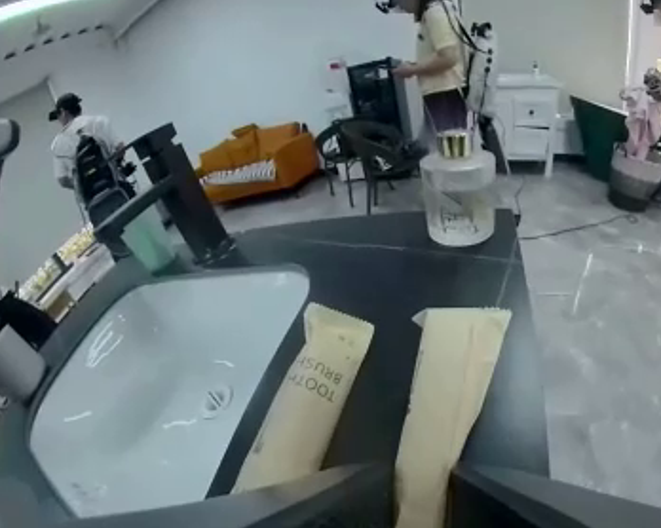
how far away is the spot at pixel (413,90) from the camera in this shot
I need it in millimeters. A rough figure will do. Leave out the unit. 2483
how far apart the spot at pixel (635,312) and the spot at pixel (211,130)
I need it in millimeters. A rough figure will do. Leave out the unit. 4272
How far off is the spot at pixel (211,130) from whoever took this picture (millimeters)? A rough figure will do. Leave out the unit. 3531
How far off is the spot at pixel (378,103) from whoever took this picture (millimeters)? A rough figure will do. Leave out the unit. 2347
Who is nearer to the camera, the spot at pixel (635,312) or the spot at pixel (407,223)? spot at pixel (407,223)
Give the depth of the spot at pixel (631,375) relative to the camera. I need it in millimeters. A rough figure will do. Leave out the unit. 587
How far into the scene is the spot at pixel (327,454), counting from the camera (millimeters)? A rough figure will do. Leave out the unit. 147
